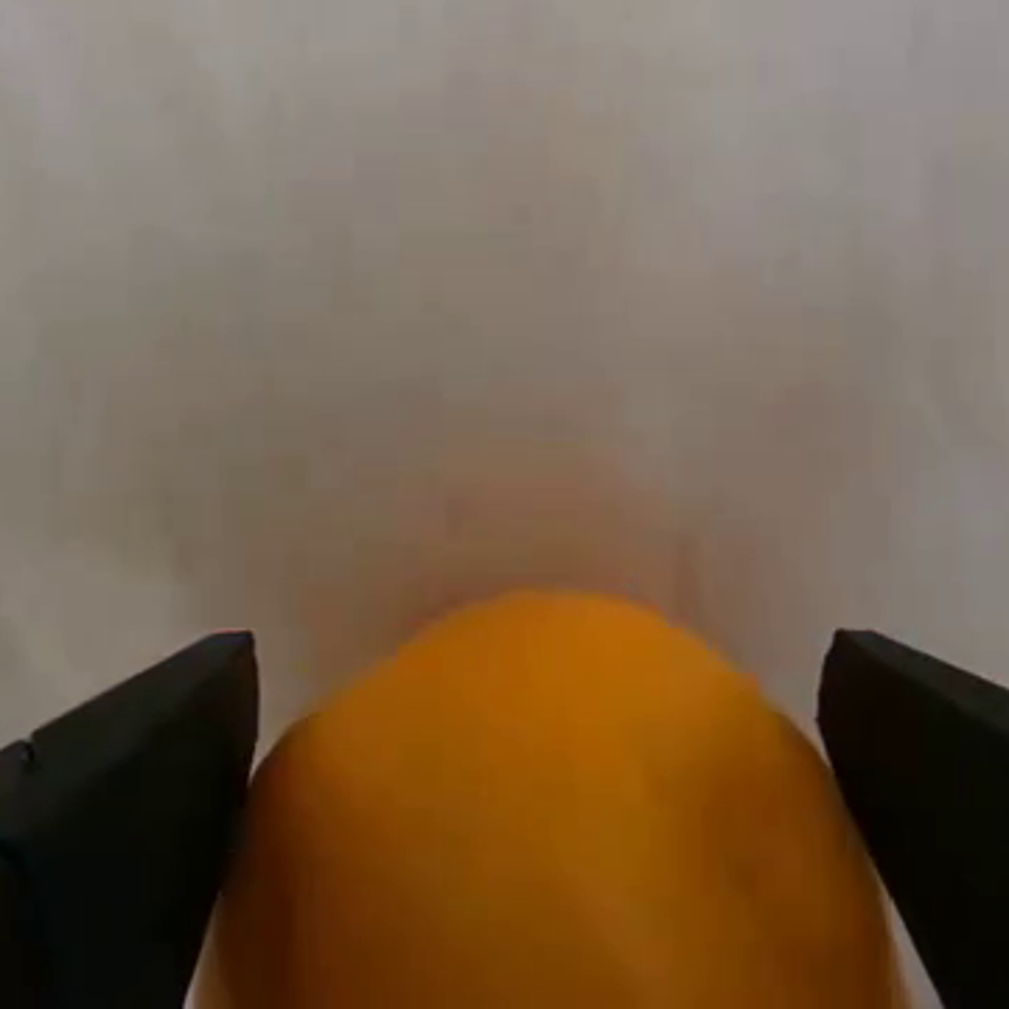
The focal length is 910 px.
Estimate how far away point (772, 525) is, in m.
0.116
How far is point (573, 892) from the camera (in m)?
0.077
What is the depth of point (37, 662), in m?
0.131
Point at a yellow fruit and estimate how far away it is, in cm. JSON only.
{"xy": [550, 836], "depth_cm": 7.9}
